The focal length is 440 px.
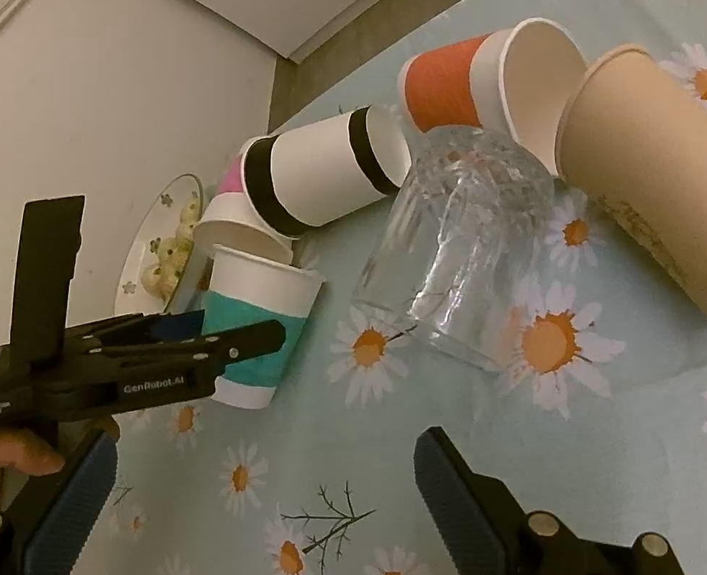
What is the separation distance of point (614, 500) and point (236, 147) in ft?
3.92

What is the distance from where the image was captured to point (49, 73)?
74.4 centimetres

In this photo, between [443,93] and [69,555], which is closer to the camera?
[69,555]

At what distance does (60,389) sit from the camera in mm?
155

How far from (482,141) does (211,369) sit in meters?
0.15

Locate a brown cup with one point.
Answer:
[677, 188]

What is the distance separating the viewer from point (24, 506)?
61 mm

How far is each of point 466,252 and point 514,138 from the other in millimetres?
51

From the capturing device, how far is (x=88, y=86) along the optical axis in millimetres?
823

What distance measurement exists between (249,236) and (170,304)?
0.435 ft

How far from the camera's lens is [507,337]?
0.20 metres

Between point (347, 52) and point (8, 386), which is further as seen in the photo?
point (347, 52)

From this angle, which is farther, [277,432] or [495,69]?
[277,432]

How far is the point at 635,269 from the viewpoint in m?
0.16

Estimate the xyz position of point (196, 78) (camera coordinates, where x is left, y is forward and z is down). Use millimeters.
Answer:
(419, 1110, -612)

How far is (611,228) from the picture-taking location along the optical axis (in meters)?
0.18

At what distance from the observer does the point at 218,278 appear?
263mm

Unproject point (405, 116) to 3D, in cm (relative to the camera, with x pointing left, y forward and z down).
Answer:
(-3.2, 23.5, -9.5)
